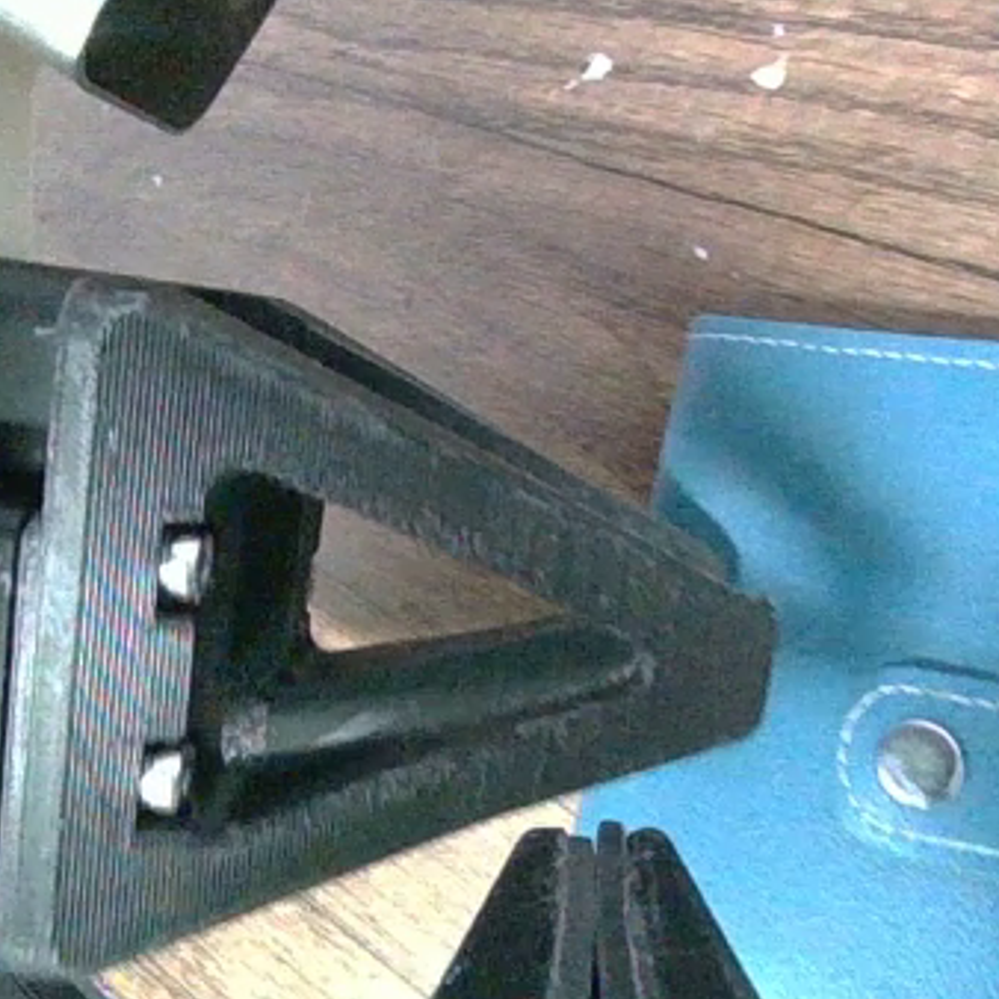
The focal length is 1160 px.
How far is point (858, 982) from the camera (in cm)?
13.4
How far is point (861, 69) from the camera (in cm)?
17.7
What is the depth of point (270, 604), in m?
0.153
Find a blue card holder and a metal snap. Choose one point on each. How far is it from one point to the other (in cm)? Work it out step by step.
Blue card holder: pixel (973, 829), depth ≈ 12.9 cm
Metal snap: pixel (920, 761), depth ≈ 13.3 cm
Difference in the image plane ≈ 0.8 cm
Depth difference = 13.3 − 12.9 = 0.4 cm
Distance = √(difference in the image plane² + depth difference²) = √(0.8² + 0.4²) = 0.9 cm
